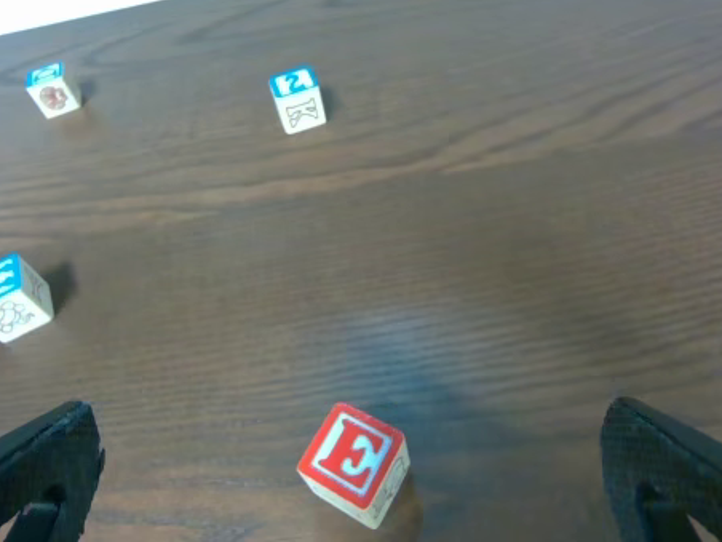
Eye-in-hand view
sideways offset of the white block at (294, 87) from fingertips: Left: 1.3 in.
